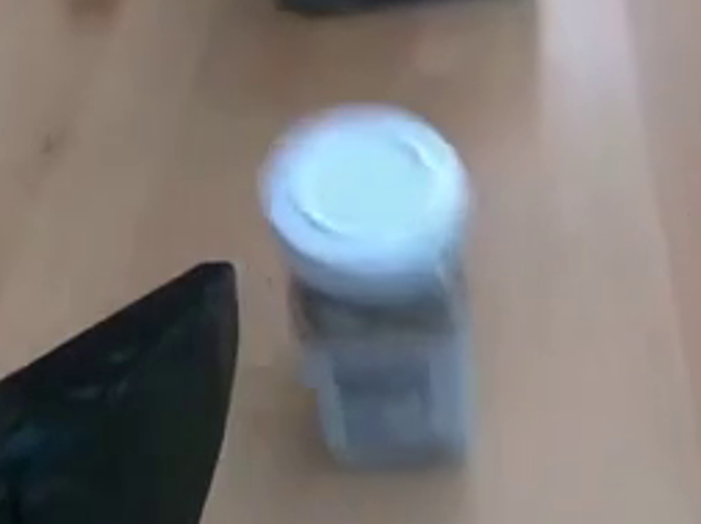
Prompt: Width across the jar, please. [centimeters] Return JSON.
Response: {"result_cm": 4.1}

Prompt: Tell me the distance from the viewpoint to the jar. [centimeters] Return JSON.
Response: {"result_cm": 20.1}

